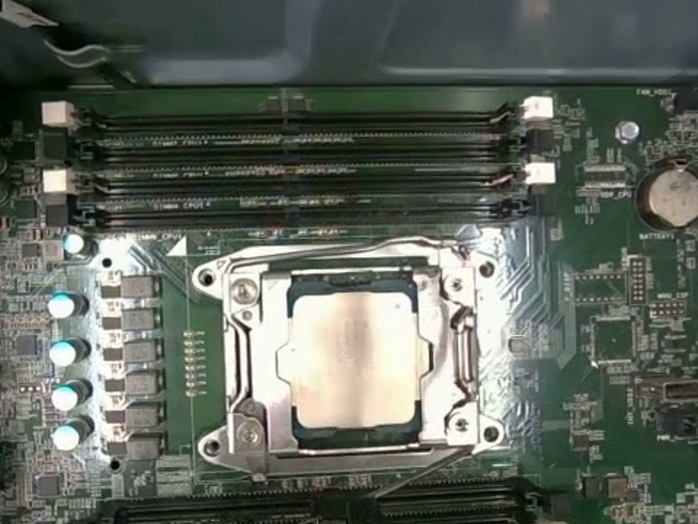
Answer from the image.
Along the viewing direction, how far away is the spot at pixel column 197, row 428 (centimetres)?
18.6

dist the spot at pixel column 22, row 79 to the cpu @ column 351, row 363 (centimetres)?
13.9

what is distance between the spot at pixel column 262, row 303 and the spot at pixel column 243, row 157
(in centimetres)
4.9

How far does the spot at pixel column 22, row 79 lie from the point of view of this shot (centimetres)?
18.0

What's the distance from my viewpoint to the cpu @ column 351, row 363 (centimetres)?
18.6

